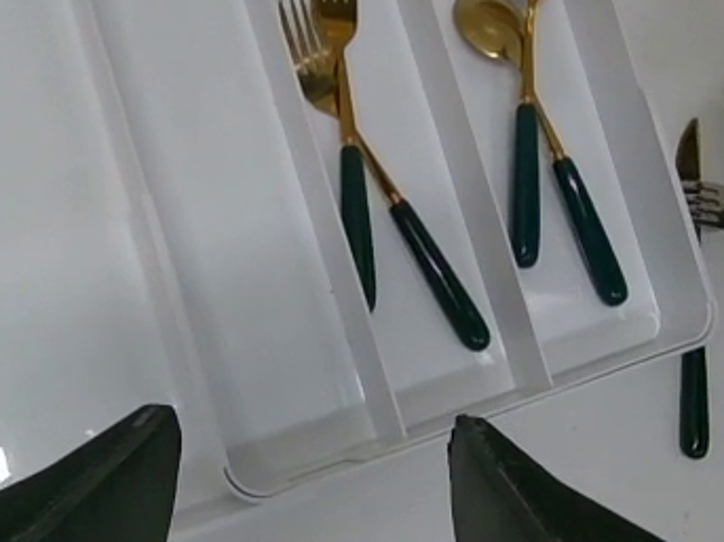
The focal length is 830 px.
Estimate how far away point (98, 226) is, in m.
0.366
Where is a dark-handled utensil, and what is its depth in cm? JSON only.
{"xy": [695, 433], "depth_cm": 45.9}
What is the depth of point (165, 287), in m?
0.369
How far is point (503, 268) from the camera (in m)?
0.409
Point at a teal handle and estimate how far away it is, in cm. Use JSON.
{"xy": [602, 264], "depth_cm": 43.5}
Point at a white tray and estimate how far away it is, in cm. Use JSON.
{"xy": [91, 159], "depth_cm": 36.8}
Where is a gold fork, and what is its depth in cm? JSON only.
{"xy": [311, 55], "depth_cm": 40.3}
